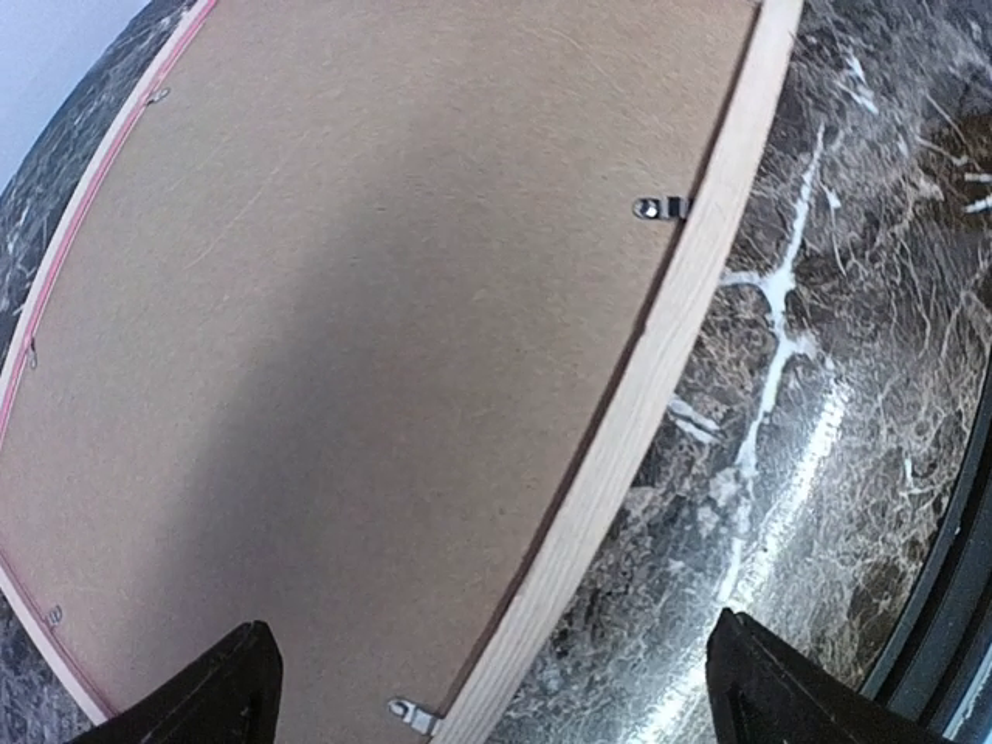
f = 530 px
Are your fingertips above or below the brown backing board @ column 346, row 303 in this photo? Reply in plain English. The fingertips appear below the brown backing board @ column 346, row 303 in the photo.
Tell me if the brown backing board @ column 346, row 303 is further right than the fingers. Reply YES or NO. NO
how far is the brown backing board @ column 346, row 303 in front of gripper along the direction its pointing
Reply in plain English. Something like 13.5 centimetres.
